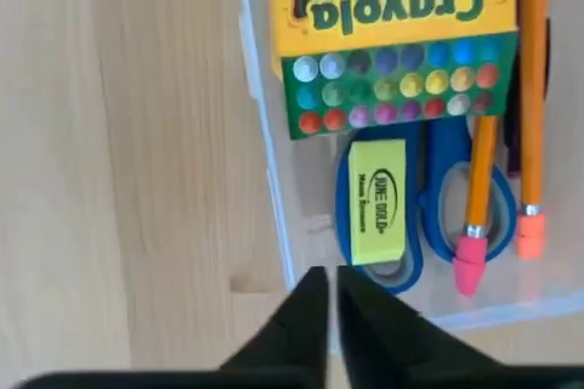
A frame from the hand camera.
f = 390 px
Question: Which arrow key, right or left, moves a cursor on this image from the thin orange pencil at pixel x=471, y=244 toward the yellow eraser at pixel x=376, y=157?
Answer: left

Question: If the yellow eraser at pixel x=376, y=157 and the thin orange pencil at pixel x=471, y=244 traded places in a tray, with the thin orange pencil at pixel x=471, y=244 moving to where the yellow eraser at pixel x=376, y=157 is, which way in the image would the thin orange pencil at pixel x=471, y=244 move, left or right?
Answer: left

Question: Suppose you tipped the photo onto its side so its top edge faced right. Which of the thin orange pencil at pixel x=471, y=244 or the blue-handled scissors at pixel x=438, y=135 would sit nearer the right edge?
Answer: the blue-handled scissors

